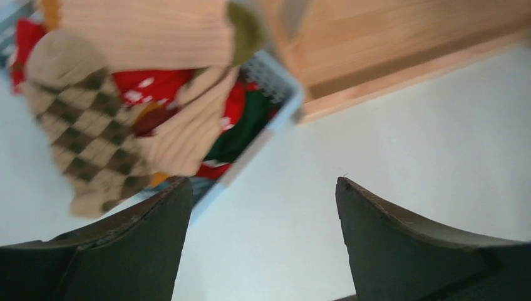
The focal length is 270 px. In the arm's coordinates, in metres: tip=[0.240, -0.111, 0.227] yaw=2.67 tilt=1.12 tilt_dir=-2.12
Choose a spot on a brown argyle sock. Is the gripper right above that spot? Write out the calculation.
Brown argyle sock: at (85, 120)
Going straight down, the gripper lands at: (240, 202)
Offset right in the image ≈ -0.157 m
Offset up in the image ≈ 0.072 m
Image right, in the arm's axes = (cos(yaw), sin(yaw)) = (cos(2.67), sin(2.67)) = (-0.891, 0.454)
Image up, in the arm's axes = (-sin(yaw), cos(yaw)) = (-0.454, -0.891)
Move = offset right * image right + offset up * image up = -0.157 * (-0.891, 0.454) + 0.072 * (-0.454, -0.891) = (0.107, -0.135) m
Goal = tip + move = (0.240, -0.111) + (0.107, -0.135) = (0.347, -0.246) m
Length of the move = sqrt(0.107^2 + (-0.135)^2) = 0.172 m
Lined up (within 0.02 m)? 0.172 >= 0.02, so no
